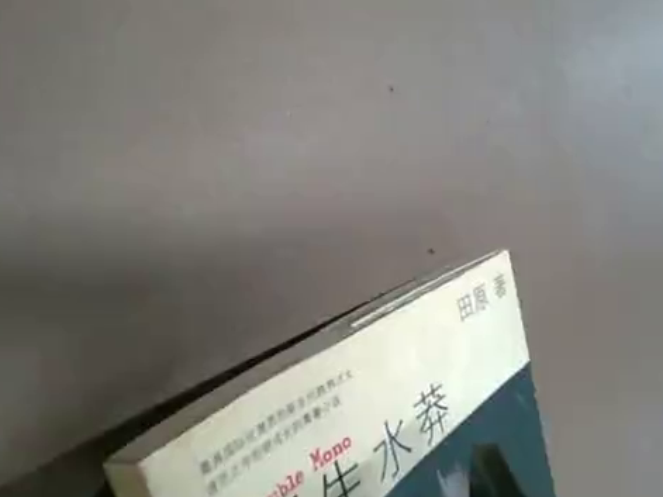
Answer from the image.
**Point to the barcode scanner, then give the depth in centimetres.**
I can't tell, because I don't see any barcode scanner.

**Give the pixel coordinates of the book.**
366,454

